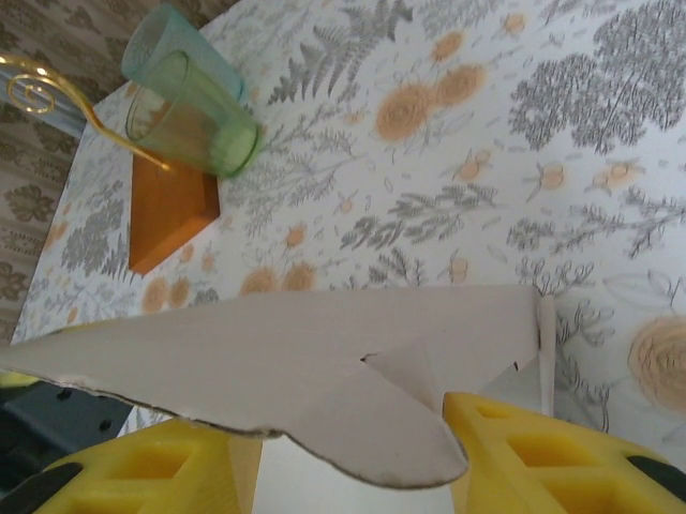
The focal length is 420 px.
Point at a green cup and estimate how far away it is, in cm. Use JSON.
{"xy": [184, 118], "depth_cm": 32.1}
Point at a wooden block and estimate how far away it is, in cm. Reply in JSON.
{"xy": [175, 202], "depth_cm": 40.9}
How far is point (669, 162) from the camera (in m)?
0.191
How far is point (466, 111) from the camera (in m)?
0.266
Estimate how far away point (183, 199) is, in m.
0.401
